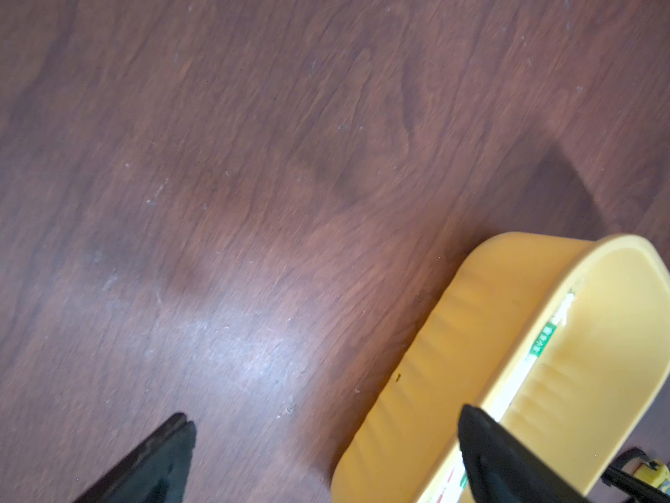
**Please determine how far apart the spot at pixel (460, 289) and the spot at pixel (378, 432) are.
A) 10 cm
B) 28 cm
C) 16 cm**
A) 10 cm

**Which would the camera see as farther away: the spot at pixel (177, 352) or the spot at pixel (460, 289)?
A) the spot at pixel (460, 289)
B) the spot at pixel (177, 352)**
A) the spot at pixel (460, 289)

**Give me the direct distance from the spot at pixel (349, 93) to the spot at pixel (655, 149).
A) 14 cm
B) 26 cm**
B) 26 cm

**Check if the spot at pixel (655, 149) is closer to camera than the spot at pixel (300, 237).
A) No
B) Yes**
A) No

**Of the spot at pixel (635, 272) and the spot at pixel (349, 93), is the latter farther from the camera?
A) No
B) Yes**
A) No

